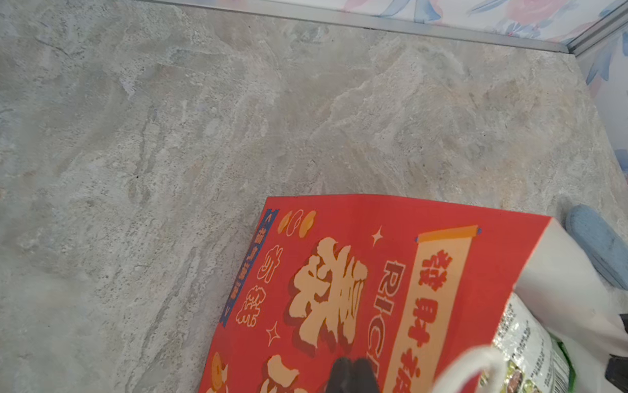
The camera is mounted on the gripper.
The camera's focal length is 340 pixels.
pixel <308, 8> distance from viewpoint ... 47.6 cm
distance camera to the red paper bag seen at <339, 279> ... 21.2 cm
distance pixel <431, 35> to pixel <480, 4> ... 10.6 cm
